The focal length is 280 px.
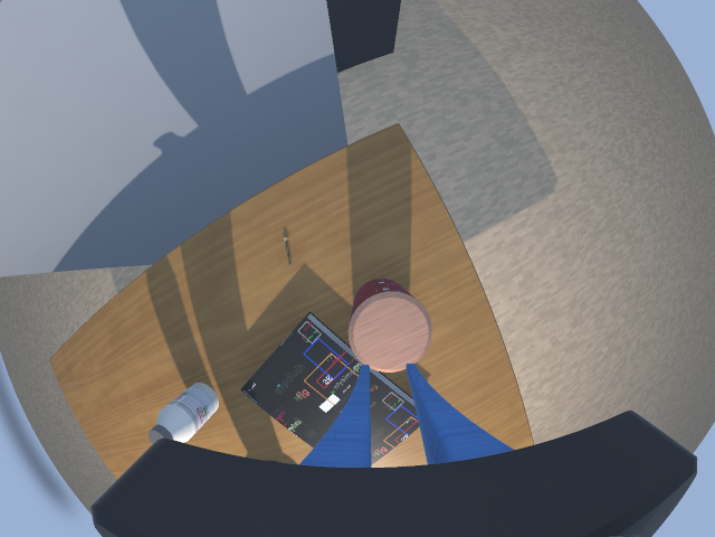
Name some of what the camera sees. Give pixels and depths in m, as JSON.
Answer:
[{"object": "can", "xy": [388, 327], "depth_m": 0.209}, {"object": "book", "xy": [324, 386], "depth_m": 0.310}, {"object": "bolt", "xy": [287, 248], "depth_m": 0.326}, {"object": "bottle", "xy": [186, 414], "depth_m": 0.267}]

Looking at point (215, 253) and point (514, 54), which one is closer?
point (215, 253)

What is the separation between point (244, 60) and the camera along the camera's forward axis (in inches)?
13.32

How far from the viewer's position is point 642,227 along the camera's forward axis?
1.124 metres

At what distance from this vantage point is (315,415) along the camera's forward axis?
312 millimetres

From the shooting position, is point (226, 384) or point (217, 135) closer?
point (226, 384)

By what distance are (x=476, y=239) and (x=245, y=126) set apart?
3.302ft

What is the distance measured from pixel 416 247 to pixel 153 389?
0.458m

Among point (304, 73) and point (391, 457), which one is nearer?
point (391, 457)

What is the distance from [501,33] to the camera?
1.086 metres

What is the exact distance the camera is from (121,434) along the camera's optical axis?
356 mm

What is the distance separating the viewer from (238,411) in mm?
343

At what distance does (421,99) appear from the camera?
112.7 centimetres

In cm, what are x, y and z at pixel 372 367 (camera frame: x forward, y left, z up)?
(21.3, -1.2, -7.8)

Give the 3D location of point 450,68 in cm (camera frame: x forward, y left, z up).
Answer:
(111.2, -46.5, 99.5)

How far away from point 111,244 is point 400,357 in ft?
2.783

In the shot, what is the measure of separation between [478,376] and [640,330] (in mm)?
1912

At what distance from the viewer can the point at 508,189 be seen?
114.1 cm
